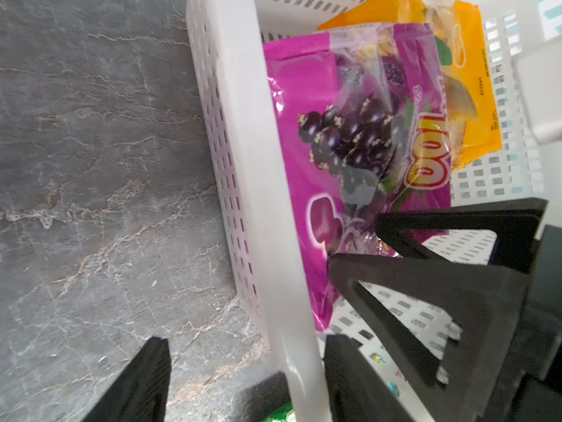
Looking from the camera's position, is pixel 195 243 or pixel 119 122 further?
pixel 195 243

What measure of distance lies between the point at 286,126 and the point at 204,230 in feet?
0.276

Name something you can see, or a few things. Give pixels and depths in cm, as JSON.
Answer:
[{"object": "perforated white basket", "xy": [240, 120], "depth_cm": 8.8}, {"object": "glossy purple bag", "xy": [316, 88], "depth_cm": 14.6}]

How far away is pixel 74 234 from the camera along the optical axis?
13.6 centimetres

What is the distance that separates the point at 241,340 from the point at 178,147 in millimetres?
127

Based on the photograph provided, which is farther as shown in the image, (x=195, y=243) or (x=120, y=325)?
(x=195, y=243)

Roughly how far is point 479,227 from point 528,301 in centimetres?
7.3

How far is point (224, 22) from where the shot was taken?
8.5cm

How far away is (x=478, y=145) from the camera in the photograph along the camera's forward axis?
11.50 inches

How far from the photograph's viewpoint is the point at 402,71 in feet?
0.582

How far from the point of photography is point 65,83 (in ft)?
0.439

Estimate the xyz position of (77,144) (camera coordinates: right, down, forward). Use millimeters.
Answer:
(-107, -33, 137)

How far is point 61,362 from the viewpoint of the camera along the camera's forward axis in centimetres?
13.2

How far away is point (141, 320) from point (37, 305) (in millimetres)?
50

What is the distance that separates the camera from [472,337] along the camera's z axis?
11.8 cm

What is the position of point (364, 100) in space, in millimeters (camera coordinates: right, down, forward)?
(44, -57, 161)

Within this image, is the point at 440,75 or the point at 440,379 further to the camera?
the point at 440,75

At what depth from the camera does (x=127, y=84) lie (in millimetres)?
153
